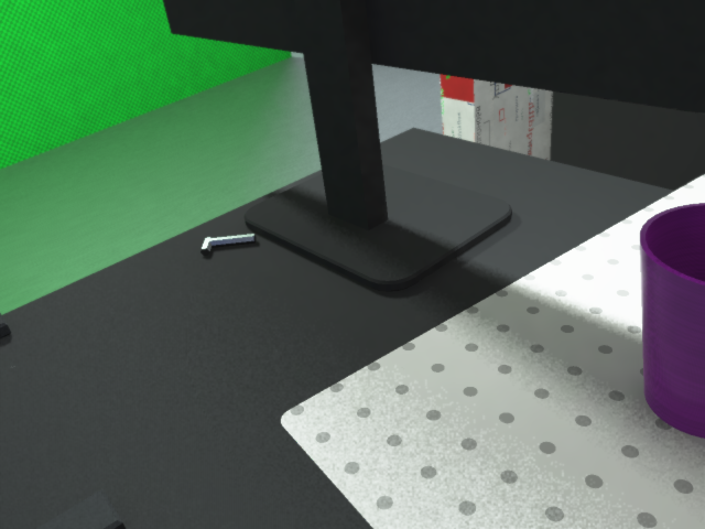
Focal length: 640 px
pixel column 239, row 238 distance from lens (m): 0.595
the monitor located at column 443, row 42 depth value (m): 0.450
depth reading for the hex key located at column 227, row 241 (m): 0.596
range the monitor located at column 443, row 42 to the hex key located at column 227, row 241 (m): 0.268
pixel column 629, row 223 camera depth (m): 0.546
pixel column 384, row 169 depth (from camera) (m): 0.683
pixel column 263, row 483 distance from pixel column 384, row 169 (m): 0.404
range to pixel column 648, row 378 (m): 0.360
